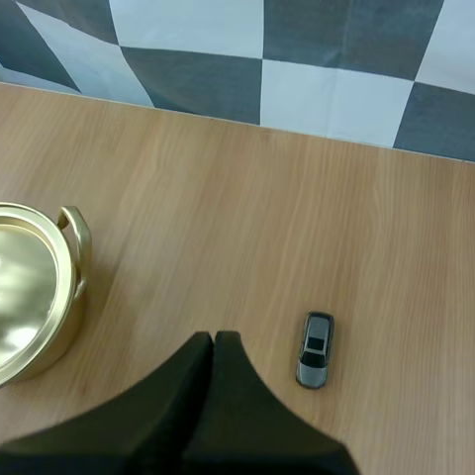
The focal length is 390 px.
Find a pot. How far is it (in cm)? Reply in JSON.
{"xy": [13, 277], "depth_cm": 32.3}
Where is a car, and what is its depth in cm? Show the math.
Location: (312, 366)
Endpoints: (310, 387), (320, 311)
Apparent size = √((320 − 310)² + (387 − 311)²) = 77 px
Physical size ≈ 6.5 cm
Depth = focal length × physical size ÷ apparent size = 390 × 6.5 ÷ 77 = 32.9 cm
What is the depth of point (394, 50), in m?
0.350
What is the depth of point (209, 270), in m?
0.387
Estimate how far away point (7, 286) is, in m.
0.319
